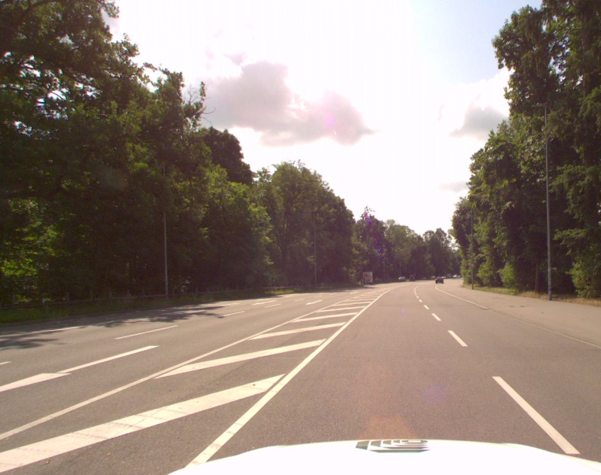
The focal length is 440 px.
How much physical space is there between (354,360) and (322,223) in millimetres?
64009

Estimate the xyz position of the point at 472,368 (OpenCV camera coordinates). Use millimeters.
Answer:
(2882, 2149, 6842)

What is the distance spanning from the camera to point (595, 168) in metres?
20.4

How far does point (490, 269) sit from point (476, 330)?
43.0 metres

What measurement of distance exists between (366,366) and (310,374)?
108 centimetres

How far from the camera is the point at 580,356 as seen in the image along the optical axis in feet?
24.1

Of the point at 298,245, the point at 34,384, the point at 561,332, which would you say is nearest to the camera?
the point at 34,384

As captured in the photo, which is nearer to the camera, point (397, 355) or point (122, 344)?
point (397, 355)

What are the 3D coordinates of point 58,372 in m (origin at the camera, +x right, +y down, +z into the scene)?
(-3.86, 2.21, 8.01)

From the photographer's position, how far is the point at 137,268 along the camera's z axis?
5150 cm

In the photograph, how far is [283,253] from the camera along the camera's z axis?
205 feet

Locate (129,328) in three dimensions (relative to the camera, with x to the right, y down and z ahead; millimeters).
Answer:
(-5031, 2795, 14568)

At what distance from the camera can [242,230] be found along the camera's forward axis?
44.3m

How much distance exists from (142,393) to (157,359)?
102 inches

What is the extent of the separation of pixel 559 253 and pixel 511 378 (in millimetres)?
25103

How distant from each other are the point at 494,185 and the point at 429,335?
25.7 metres

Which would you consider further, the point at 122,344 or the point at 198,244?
the point at 198,244

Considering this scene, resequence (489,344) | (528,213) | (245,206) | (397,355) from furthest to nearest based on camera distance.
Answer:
(245,206) → (528,213) → (489,344) → (397,355)

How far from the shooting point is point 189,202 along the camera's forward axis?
31.0 metres

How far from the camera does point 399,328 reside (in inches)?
497

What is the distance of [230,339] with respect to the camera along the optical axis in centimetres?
1107

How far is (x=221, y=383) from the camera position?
258 inches

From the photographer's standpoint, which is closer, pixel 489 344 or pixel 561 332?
pixel 489 344
